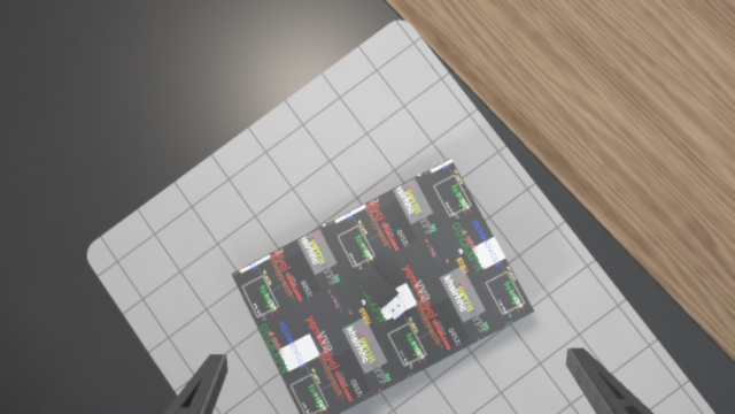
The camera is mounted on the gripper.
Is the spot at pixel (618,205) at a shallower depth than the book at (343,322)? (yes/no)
no

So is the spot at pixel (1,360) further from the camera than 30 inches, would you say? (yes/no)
no

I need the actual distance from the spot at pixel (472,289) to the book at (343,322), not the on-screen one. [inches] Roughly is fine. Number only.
4

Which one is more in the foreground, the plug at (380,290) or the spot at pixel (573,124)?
plug at (380,290)

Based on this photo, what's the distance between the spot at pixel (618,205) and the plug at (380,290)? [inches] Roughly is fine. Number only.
42

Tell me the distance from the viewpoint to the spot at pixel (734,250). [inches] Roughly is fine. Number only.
53

